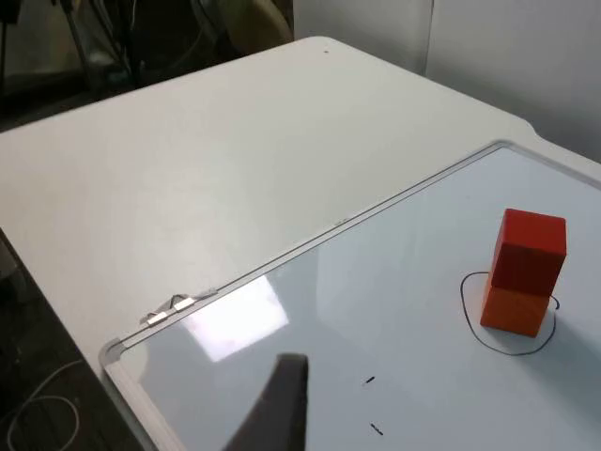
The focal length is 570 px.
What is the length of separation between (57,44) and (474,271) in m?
2.177

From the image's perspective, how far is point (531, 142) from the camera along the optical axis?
0.800 metres

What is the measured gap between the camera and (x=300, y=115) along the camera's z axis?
34.83 inches

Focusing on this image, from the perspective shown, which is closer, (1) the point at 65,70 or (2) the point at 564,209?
(2) the point at 564,209

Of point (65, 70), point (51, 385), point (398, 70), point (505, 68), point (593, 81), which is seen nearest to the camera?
point (593, 81)

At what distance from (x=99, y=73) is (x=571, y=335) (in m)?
2.191

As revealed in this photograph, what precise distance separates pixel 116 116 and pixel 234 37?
1.314m

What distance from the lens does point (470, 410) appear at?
18.34 inches

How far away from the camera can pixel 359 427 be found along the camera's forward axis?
455 mm

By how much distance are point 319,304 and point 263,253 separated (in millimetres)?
104

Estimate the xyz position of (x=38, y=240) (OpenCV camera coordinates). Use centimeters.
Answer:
(-29.6, -0.2, 65.6)

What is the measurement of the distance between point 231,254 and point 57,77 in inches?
80.51

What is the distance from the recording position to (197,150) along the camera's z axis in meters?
0.805

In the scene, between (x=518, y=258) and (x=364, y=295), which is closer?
(x=518, y=258)

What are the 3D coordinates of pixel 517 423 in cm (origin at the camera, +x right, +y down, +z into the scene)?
(17.2, 14.3, 45.6)

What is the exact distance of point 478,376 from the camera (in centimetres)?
49.0

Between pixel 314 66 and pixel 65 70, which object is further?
pixel 65 70

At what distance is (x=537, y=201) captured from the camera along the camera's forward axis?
2.248 ft

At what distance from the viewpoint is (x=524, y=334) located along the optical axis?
1.699ft

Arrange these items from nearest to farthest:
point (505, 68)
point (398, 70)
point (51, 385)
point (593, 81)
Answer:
1. point (593, 81)
2. point (505, 68)
3. point (398, 70)
4. point (51, 385)

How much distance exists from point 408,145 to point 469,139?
8.8 cm

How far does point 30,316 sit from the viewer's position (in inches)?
61.48

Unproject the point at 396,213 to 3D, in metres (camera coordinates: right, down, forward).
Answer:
(0.115, -0.033, 0.675)
